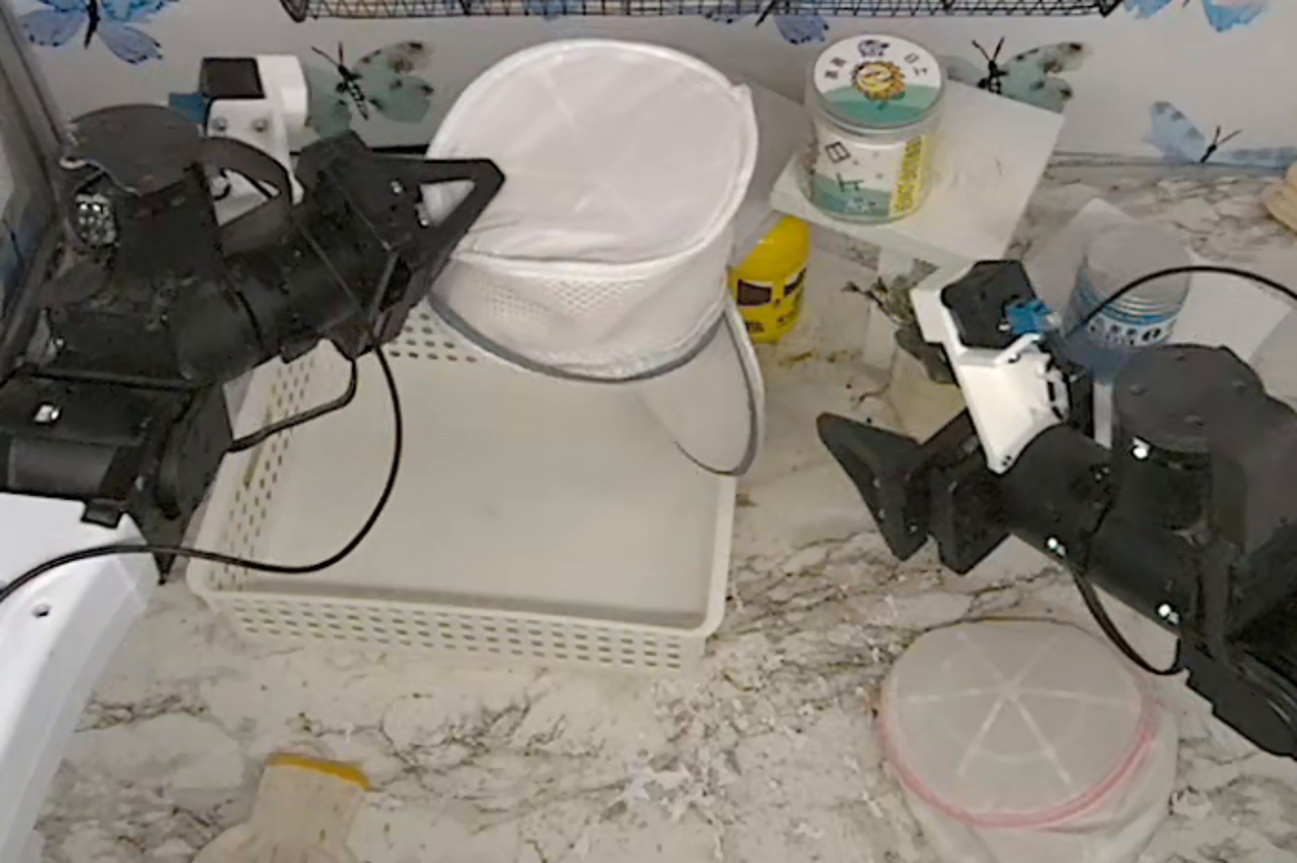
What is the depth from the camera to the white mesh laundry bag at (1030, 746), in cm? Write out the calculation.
True size ≈ 17.9 cm
Edges: (923, 639), (1137, 852)
Size in the image = √((1137 - 923)² + (852 - 639)²) = 302 px
Focal length ≈ 1430 px
Depth = focal length × true size / size in the image = 1430 × 17.9 / 302 = 84.8 cm
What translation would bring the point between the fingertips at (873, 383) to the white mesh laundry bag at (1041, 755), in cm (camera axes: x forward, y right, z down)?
10.6, 11.4, 22.5
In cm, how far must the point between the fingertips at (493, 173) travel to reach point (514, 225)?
3.0
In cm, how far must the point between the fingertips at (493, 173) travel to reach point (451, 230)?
5.7
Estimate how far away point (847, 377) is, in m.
1.081
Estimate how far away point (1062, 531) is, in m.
0.631
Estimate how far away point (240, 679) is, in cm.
94.8
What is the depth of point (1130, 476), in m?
0.572
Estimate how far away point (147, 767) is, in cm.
90.4
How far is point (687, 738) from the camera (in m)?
0.918
